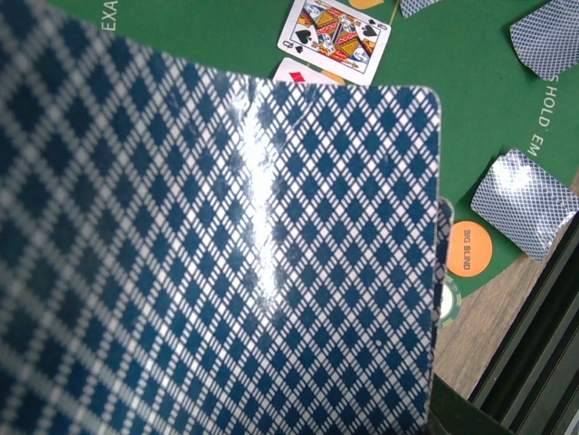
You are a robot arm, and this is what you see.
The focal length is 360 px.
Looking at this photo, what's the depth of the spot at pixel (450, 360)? 0.307 meters
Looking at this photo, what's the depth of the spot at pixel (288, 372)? 0.056 meters
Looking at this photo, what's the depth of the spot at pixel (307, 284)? 0.055 meters
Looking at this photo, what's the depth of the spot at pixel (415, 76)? 0.309 meters
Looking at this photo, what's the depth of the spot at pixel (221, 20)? 0.289 meters
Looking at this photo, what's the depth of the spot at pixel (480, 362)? 0.310 meters
